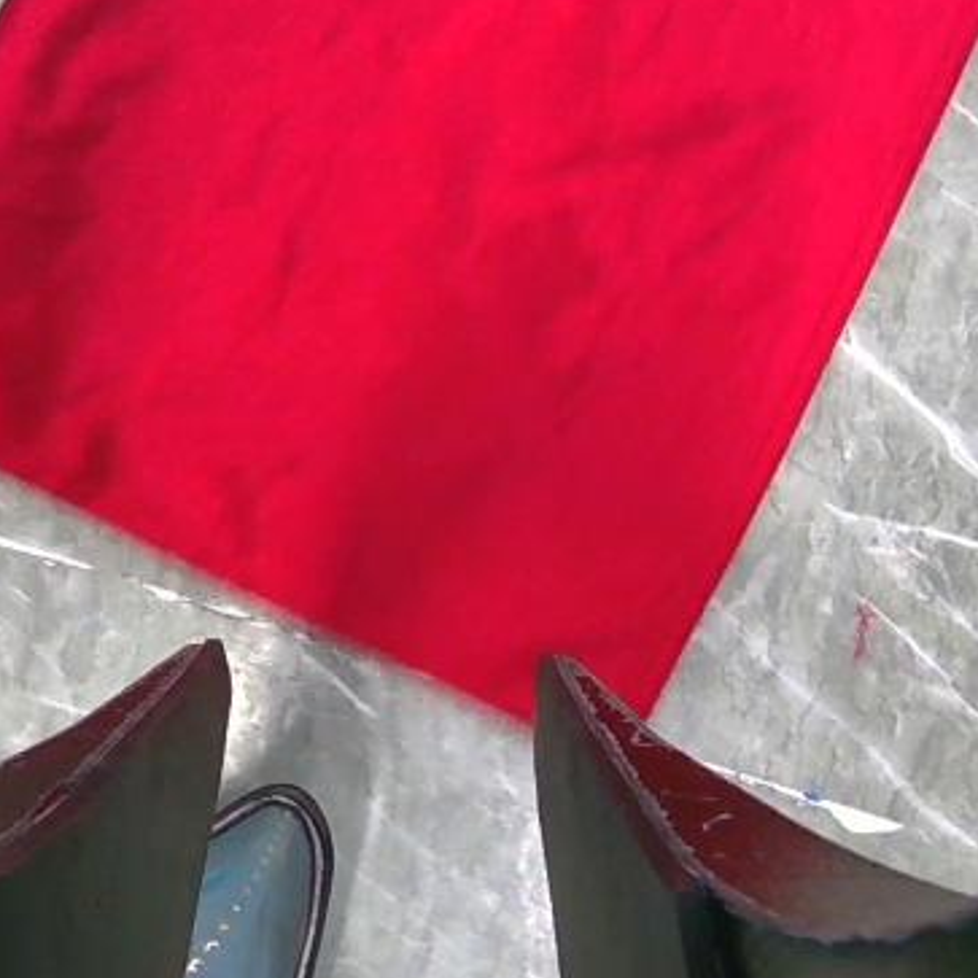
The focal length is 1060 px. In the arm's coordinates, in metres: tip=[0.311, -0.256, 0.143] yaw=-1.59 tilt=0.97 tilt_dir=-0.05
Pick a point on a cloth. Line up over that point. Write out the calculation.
Cloth: at (397, 251)
Where the gripper would land: (380, 663)
Gap right in the image ≈ 0.004 m
Gap up in the image ≈ 0.109 m
Image right, in the arm's axes = (cos(yaw), sin(yaw)) = (cos(-1.59), sin(-1.59)) = (-0.019, -1.000)
Image up, in the arm's axes = (-sin(yaw), cos(yaw)) = (1.000, -0.019)
Move = gap right * image right + gap up * image up = 0.004 * (-0.019, -1.000) + 0.109 * (1.000, -0.019) = (0.109, -0.006) m
Target = tip + move = (0.311, -0.256) + (0.109, -0.006) = (0.420, -0.262) m
Length of the move = sqrt(0.109^2 + (-0.006)^2) = 0.109 m
Already lined up (within 0.02 m)? 0.109 >= 0.02, so no
